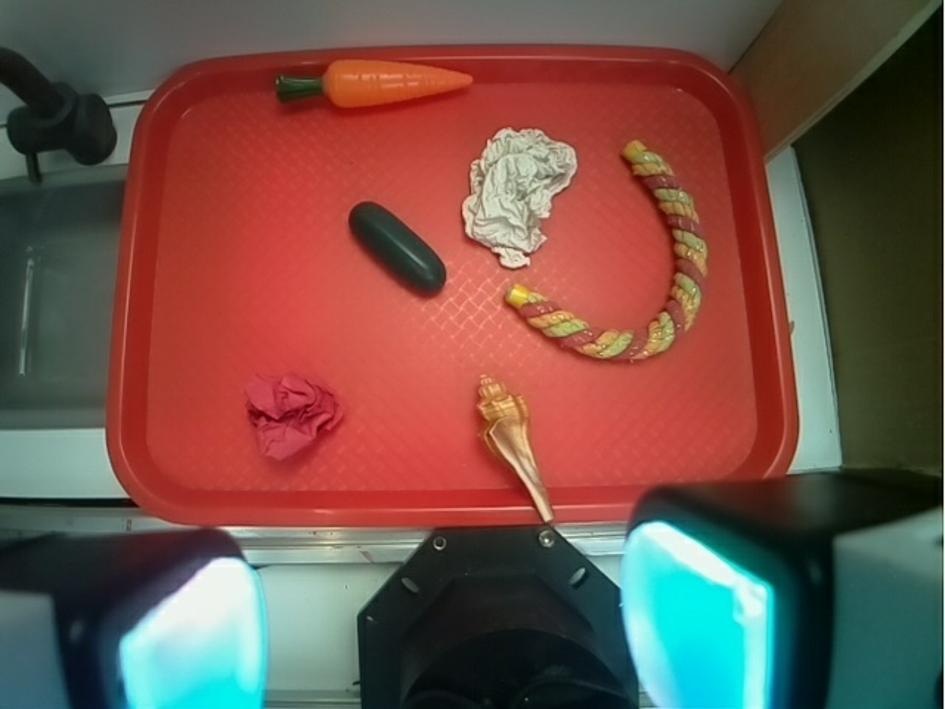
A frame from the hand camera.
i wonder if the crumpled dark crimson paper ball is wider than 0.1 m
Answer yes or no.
No
